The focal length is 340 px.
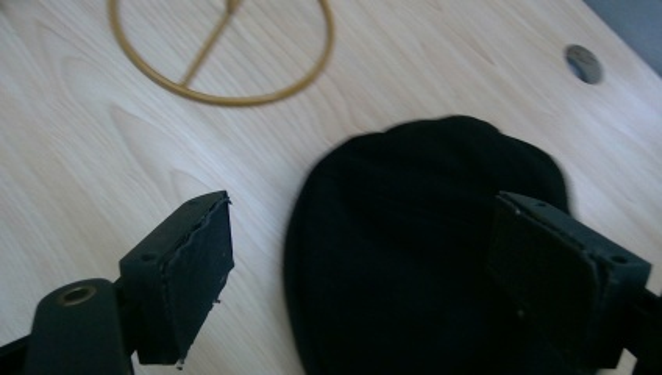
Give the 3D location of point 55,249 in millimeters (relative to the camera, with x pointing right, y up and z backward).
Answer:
(-143, -32, -175)

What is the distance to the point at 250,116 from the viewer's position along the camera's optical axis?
0.230 m

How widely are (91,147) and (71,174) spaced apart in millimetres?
19

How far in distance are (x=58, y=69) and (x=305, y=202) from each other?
0.562ft

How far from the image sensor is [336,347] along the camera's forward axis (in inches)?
7.12

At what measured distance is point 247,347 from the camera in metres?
0.185

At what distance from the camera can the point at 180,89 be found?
21.9 cm

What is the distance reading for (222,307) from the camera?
0.616ft

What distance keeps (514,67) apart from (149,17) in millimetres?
313

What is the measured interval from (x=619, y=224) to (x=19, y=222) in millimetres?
428

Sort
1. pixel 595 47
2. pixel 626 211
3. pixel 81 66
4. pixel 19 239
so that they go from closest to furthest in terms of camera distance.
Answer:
pixel 19 239 < pixel 81 66 < pixel 626 211 < pixel 595 47

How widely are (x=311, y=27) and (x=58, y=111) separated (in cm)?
18.1

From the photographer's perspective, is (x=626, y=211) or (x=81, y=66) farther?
(x=626, y=211)

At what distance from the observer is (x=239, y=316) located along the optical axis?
0.189 meters

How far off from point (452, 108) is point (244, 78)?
16.8 centimetres

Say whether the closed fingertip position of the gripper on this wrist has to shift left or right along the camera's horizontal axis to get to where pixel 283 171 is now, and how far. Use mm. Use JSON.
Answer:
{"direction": "left", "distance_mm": 40}

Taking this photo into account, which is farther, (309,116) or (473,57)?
(473,57)

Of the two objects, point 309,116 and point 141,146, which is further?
point 309,116

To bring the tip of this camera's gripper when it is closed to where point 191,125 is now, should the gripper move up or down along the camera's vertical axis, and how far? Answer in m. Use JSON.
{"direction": "up", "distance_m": 0.046}

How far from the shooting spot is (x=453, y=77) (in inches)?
11.58

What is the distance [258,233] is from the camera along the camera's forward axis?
206 mm

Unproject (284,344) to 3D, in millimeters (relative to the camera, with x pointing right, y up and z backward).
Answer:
(-26, -89, -191)

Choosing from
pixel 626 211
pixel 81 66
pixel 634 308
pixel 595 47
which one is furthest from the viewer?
pixel 595 47

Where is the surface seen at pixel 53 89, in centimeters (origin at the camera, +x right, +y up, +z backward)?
(-16.5, 5.8, -20.1)

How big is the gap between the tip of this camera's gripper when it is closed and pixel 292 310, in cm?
10.3

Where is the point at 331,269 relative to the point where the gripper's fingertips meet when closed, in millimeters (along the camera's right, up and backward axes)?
(-8, -39, -76)

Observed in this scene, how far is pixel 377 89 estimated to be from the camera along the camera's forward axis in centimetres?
26.7
